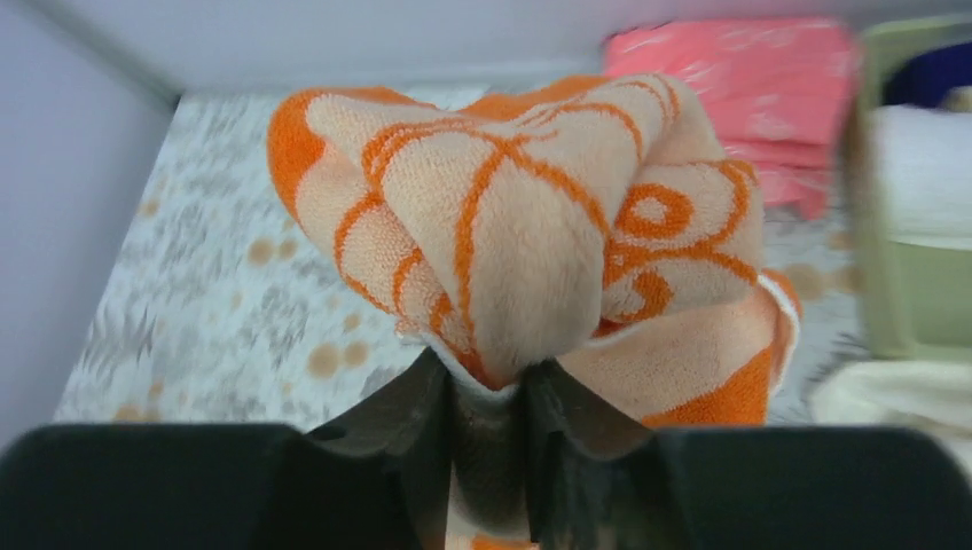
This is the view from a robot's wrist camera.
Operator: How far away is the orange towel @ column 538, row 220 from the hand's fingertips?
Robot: 5.5 cm
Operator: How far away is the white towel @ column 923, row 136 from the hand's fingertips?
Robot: 42.1 cm
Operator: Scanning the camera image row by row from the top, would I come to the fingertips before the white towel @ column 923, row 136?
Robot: no
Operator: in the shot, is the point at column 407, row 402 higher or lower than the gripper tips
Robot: lower
